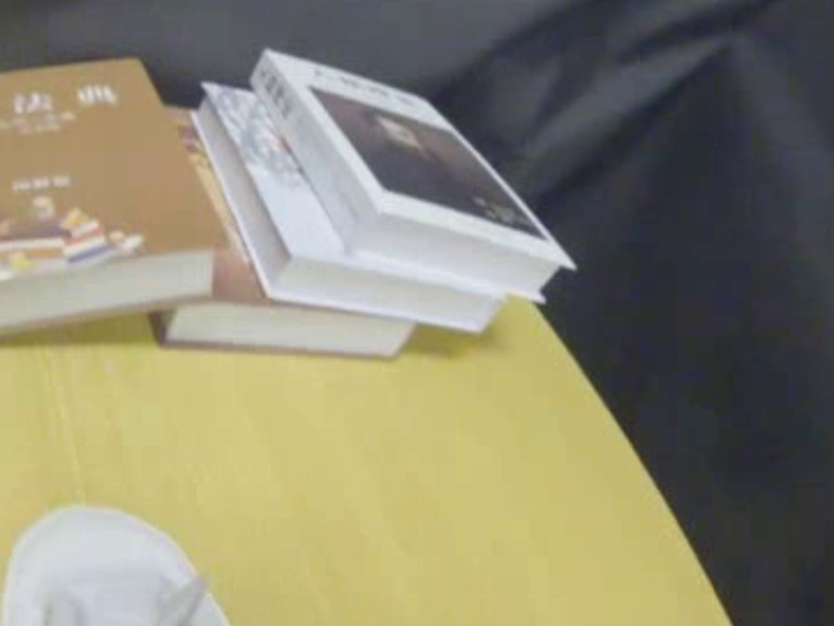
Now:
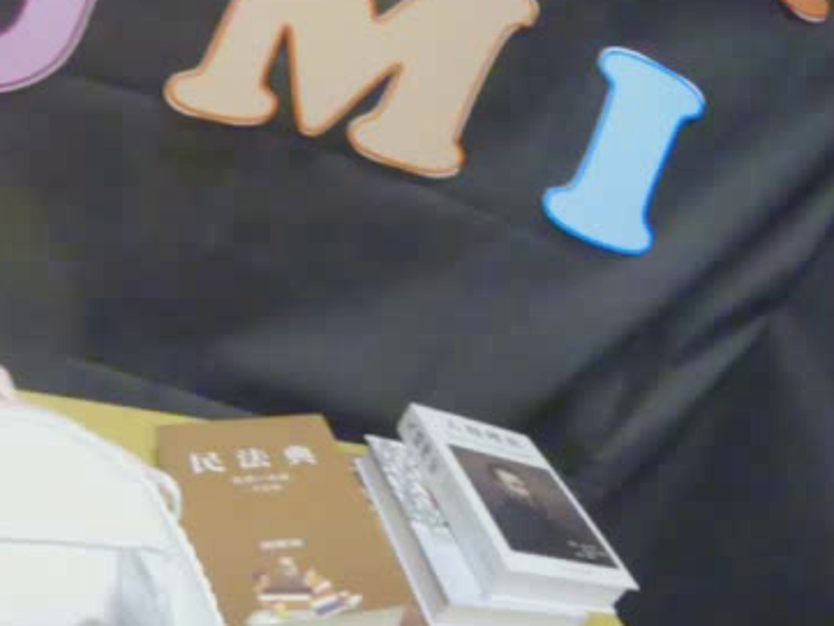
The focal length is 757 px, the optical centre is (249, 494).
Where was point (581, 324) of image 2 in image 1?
[495, 0]
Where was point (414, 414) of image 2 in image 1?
[269, 61]
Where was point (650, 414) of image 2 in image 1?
[587, 113]
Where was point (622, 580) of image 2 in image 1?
[551, 254]
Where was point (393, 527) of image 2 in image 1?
[225, 175]
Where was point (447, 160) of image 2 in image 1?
out of view
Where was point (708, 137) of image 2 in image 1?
out of view
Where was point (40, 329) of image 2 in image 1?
out of view
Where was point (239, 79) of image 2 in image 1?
out of view
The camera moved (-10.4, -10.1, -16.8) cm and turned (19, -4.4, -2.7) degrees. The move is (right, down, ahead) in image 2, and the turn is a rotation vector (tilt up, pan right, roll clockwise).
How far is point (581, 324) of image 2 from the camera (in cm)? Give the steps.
In image 1: (495, 0)
Lens distortion: too large to triangulate
Estimated depth ≈ 95.7 cm
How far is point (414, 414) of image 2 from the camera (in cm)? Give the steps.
In image 1: (269, 61)
Lens distortion: too large to triangulate
Estimated depth ≈ 80.4 cm
